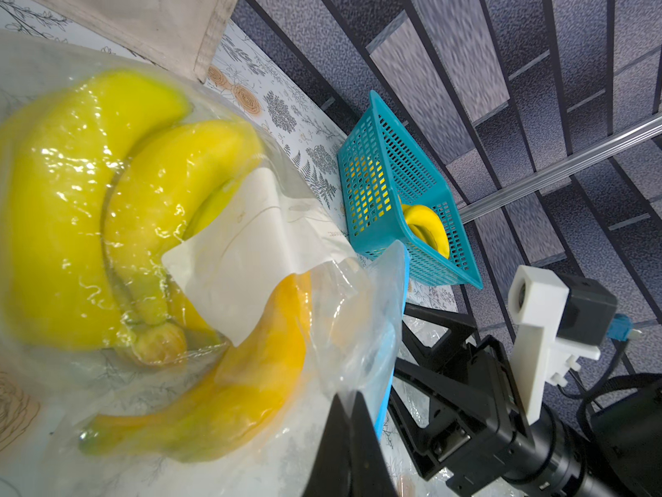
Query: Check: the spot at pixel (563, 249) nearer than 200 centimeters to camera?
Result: yep
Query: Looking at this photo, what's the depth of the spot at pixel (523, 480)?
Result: About 17.5 centimeters from the camera.
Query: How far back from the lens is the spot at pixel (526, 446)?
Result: Depth: 16.1 centimeters.
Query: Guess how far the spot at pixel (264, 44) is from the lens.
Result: Looks like 46.3 centimeters.
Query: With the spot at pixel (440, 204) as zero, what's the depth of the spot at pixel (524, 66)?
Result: Around -14.5 centimeters, I think.
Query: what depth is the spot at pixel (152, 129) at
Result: Approximately 15.1 centimeters.
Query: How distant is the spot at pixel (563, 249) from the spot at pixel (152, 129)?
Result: It comes to 85.6 centimeters.
